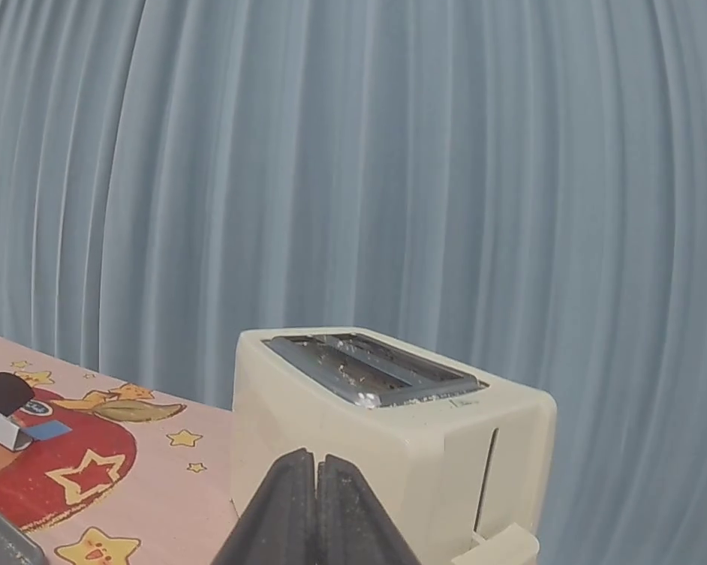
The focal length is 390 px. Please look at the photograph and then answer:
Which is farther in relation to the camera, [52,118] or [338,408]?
[52,118]

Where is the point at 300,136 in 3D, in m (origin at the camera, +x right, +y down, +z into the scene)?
(-0.139, -0.392, 0.995)

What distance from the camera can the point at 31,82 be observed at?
48.06 inches

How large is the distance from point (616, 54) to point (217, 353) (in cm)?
136.9

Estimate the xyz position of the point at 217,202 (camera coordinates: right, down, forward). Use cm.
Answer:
(-38.4, -22.6, 104.5)

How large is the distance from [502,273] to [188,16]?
1.23 metres

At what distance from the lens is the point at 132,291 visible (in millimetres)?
1119

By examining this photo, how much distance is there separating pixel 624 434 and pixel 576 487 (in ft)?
0.62

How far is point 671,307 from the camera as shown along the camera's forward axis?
2.746 feet

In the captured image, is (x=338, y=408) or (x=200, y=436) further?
(x=200, y=436)

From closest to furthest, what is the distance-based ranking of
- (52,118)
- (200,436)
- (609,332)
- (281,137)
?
(200,436)
(609,332)
(281,137)
(52,118)

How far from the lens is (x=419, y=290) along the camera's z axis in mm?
982

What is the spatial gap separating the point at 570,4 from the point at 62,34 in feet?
6.14

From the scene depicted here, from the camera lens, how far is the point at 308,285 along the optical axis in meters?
1.02

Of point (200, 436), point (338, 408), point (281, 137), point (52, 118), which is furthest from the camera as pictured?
point (52, 118)

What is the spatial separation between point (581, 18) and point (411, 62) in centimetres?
48.7

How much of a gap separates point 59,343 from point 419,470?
1536 millimetres

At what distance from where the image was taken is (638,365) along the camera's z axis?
2.866 feet

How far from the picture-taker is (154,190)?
1.12 meters

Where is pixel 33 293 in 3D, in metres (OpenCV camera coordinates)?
(-1.248, 0.062, 1.238)

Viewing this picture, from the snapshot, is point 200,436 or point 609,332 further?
point 609,332

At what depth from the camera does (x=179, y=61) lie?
1.04 metres

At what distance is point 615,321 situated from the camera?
0.89 m
